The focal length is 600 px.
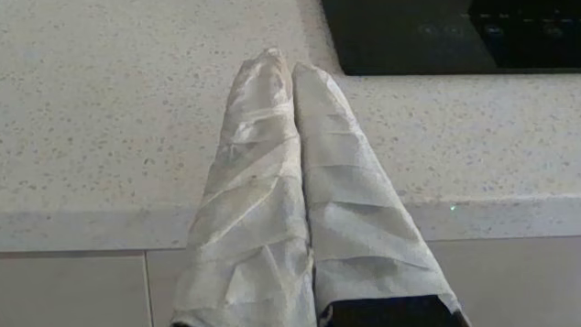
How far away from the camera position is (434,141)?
0.363 meters

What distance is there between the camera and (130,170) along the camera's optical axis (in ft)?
1.052

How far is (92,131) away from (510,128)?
0.252 meters

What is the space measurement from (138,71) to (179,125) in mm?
55

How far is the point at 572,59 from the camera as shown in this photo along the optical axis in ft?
1.405

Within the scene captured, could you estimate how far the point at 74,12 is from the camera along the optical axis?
40.4cm

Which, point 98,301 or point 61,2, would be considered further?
point 61,2

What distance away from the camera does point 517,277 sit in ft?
1.319

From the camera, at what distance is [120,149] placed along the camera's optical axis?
0.329m

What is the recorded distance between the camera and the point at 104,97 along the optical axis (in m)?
0.353

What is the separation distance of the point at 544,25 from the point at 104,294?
362 millimetres

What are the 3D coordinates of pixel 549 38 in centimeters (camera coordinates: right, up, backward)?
(18.6, 9.1, -44.3)

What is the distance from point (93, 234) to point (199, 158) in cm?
7.0

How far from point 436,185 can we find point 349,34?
13.5 cm

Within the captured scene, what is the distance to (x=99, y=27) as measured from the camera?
397 millimetres

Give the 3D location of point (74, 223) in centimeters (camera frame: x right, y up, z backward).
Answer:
(-11.2, -3.1, -30.4)

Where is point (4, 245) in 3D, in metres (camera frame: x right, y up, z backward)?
(-0.151, -0.043, -0.306)

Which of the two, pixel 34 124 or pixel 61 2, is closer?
pixel 34 124

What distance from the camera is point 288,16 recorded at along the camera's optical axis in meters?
0.430

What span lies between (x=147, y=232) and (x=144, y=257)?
0.073 feet
